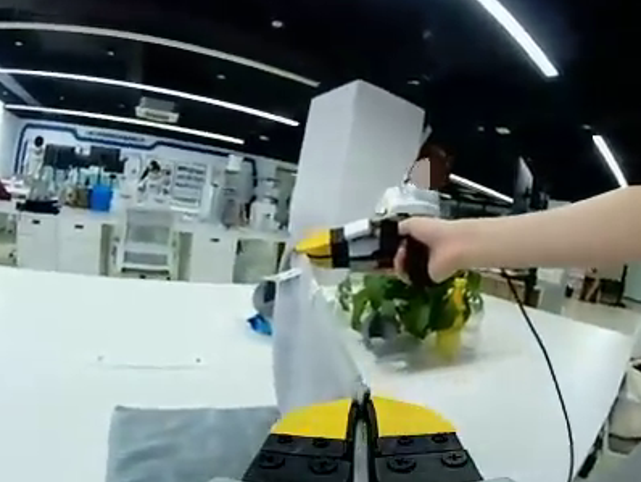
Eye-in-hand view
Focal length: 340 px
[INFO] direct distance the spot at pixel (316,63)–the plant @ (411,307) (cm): 352.8
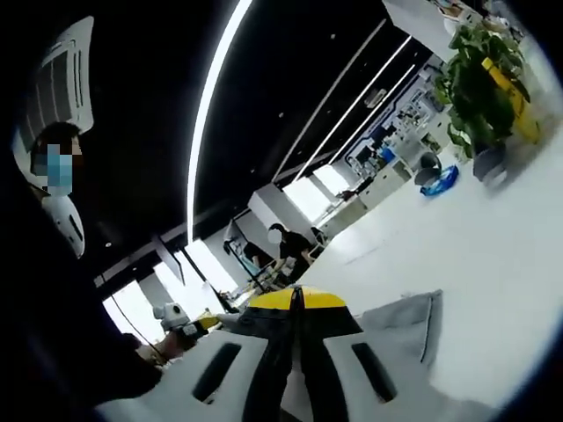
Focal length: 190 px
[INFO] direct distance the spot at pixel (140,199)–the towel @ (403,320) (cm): 348.3
